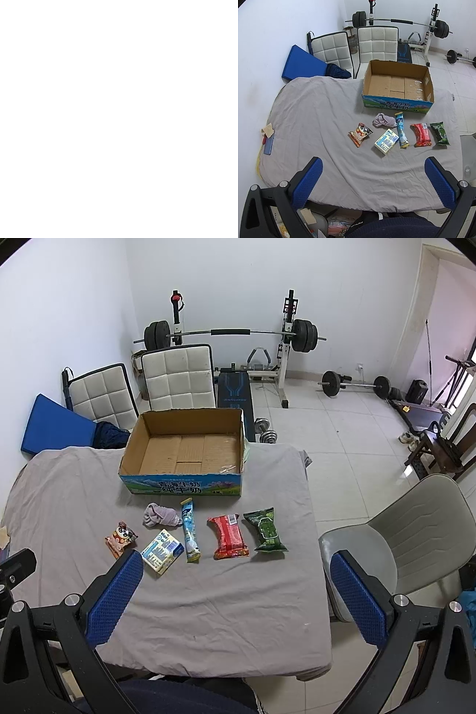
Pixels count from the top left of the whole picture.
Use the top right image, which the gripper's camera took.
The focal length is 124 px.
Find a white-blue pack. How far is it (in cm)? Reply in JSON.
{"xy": [386, 141], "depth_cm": 47.2}
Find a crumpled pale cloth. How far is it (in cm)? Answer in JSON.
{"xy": [384, 120], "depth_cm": 52.6}
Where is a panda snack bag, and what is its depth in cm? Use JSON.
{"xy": [360, 134], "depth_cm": 49.2}
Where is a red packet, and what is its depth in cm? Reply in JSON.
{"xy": [420, 135], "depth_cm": 49.3}
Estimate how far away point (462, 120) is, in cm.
130.6
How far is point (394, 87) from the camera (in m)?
0.645
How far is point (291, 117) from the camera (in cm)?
55.9
